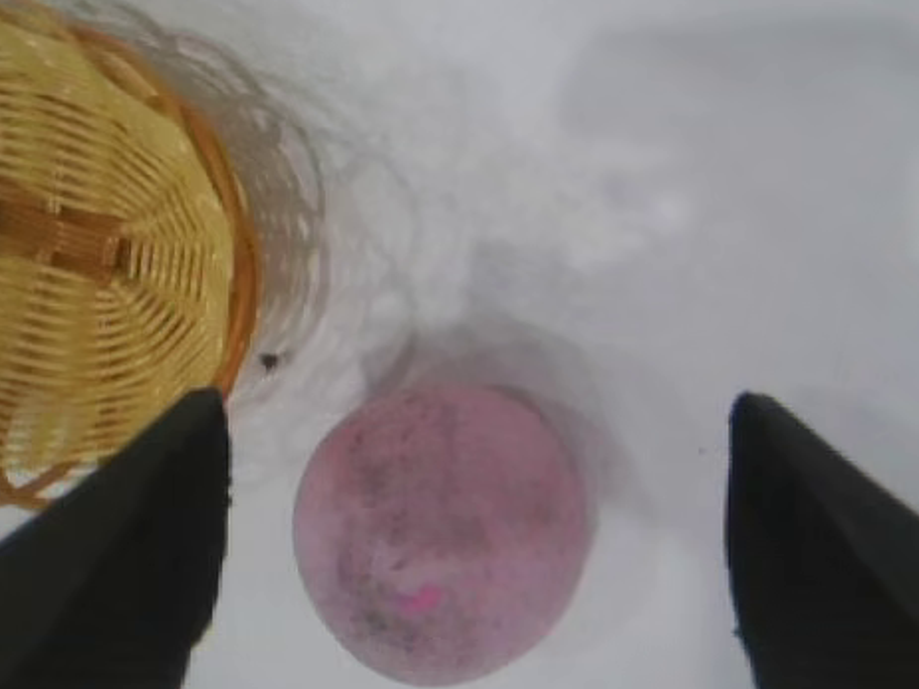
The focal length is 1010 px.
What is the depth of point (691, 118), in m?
0.229
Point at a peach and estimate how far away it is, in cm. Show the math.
Pixel: (441, 531)
Endpoints: (325, 626), (560, 433)
Size in pixels = √((560 − 325)² + (626 − 433)²) = 304 px
Physical size ≈ 6.4 cm
Depth = focal length × physical size / size in pixels = 1010 × 6.4 / 304 = 21.3 cm
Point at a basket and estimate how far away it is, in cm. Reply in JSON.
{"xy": [30, 245], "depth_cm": 26.3}
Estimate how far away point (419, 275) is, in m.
0.246
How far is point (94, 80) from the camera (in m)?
0.230
